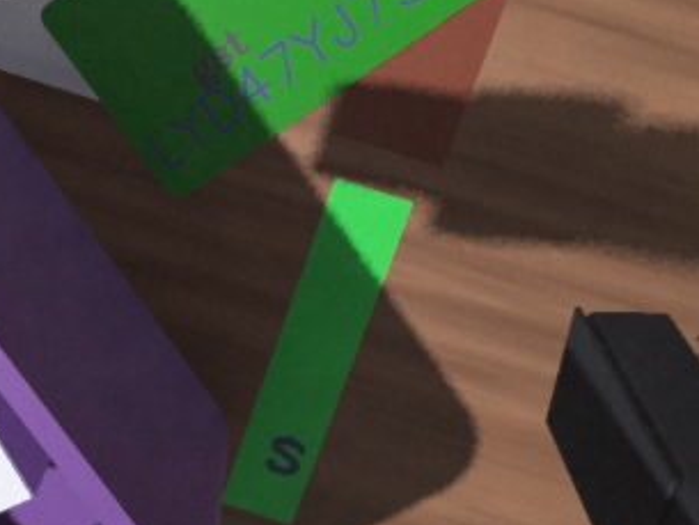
Q: How much further from the camera does the spot at (230, 122) appear to be than the spot at (35, 333)? No need to be exact.
A: ~42 millimetres.
Q: Which object has the greater depth, the spot at (354, 67) or the spot at (509, 510)?
A: The spot at (509, 510).
Q: Checking: how far is the spot at (610, 212) from the spot at (505, 223)? No need to be exact.
A: ~23 millimetres.
Q: What is the direct line distance between the spot at (35, 333) and the spot at (509, 510)? No need to be exact.
A: ~132 millimetres.
